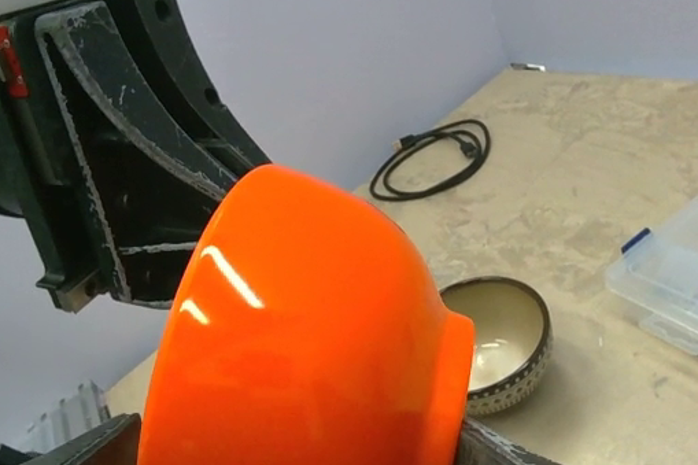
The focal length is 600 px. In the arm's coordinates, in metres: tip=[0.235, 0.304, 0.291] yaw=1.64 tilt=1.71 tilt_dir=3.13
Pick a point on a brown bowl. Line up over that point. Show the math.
Brown bowl: at (505, 339)
Where the gripper would land: below the picture
Offset right in the picture: about 0.058 m
Offset up in the picture: about 0.256 m
Picture right, in the arm's axes = (cos(yaw), sin(yaw)) = (cos(1.64), sin(1.64)) = (-0.069, 0.998)
Picture up, in the arm's axes = (-sin(yaw), cos(yaw)) = (-0.998, -0.069)
Move = offset right * picture right + offset up * picture up = 0.058 * (-0.069, 0.998) + 0.256 * (-0.998, -0.069) = (-0.259, 0.040) m
Target = tip + move = (0.235, 0.304) + (-0.259, 0.040) = (-0.024, 0.344) m
Distance to move = sqrt((-0.259)^2 + 0.040^2) = 0.262 m
Lined up already (within 0.02 m)? 0.262 >= 0.02, so no
